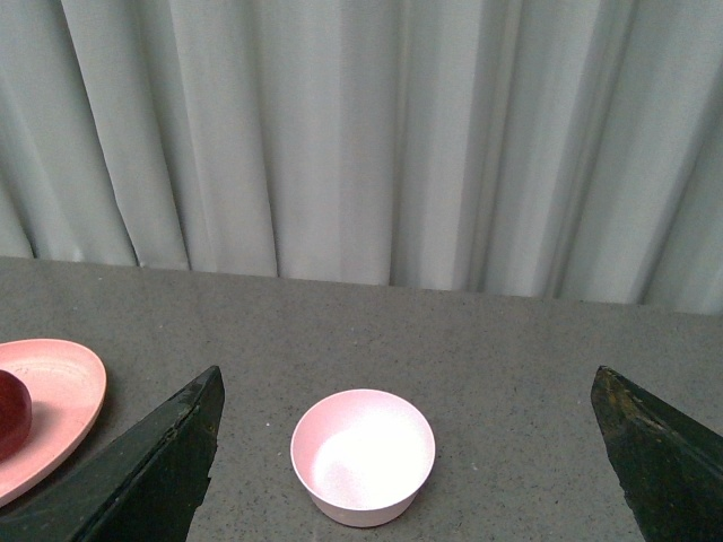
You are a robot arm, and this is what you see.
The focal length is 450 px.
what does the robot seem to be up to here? maybe moving tableware or an object
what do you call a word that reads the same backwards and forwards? it's called a palindrome.
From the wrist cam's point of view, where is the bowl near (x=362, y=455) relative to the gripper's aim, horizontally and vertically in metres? Left: 0.009 meters; down: 0.285 meters
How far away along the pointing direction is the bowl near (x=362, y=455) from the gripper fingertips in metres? 0.203 meters
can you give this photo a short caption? tabletop scene by a curtain
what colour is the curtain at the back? the curtain is light grey.
